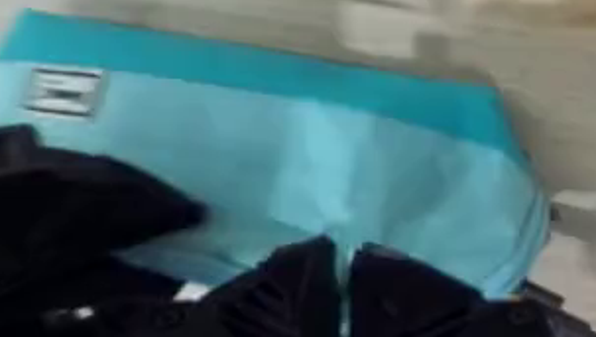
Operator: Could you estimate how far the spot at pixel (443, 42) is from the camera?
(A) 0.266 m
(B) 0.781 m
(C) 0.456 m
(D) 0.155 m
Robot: A
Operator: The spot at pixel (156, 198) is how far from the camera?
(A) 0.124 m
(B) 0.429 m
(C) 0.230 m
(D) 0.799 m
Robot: C
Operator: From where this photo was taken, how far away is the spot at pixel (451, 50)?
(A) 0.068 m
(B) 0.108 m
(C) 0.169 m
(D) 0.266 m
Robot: D
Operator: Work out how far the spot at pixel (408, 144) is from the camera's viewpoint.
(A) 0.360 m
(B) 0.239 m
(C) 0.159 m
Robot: B
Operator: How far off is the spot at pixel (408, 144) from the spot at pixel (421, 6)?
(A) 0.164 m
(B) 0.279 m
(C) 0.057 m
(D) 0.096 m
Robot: C
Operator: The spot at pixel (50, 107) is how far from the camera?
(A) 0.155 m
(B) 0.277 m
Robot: B
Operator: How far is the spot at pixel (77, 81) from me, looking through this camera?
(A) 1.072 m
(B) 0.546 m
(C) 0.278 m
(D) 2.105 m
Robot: C
